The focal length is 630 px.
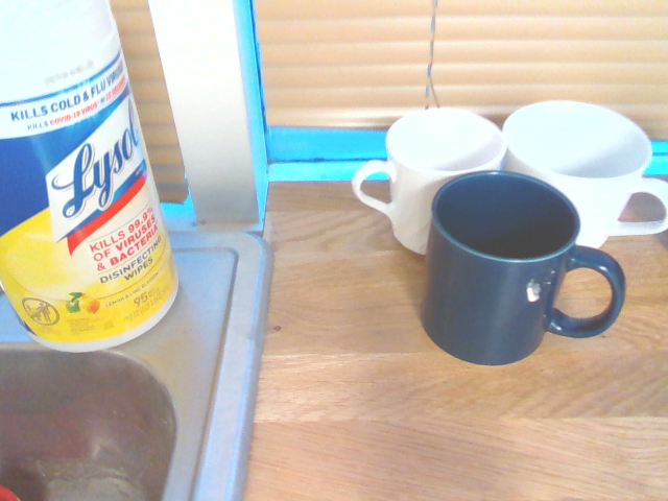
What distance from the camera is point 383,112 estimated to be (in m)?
0.60

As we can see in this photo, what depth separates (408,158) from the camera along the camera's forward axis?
472 millimetres

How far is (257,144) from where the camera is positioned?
0.62 meters

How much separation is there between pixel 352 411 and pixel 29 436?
25.2 centimetres

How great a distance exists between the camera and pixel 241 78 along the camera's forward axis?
21.24 inches

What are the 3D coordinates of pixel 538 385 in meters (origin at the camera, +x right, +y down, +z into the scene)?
(0.124, 0.086, 0.389)

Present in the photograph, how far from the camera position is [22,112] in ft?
0.97

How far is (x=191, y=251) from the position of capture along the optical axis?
0.48 meters

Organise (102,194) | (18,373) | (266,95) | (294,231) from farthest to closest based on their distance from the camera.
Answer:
(266,95) → (294,231) → (18,373) → (102,194)

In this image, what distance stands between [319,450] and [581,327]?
0.583ft

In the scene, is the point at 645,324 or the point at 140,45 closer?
the point at 645,324

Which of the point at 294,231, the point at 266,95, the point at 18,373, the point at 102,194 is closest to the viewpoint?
the point at 102,194

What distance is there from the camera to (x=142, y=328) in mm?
408

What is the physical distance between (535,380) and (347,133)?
1.264 ft

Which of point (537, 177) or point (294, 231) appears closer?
point (537, 177)

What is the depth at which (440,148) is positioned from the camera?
1.569 feet

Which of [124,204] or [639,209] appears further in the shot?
[639,209]

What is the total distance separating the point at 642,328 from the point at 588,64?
0.26 m

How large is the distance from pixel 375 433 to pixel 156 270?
16.7 centimetres

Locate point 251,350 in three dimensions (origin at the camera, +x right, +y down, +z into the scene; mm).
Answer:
(-53, 67, 399)

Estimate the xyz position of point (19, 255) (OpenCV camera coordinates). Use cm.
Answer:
(-17.0, 0.6, 34.5)

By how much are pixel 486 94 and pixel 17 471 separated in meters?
0.50

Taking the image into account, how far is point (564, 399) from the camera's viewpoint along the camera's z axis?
382 millimetres
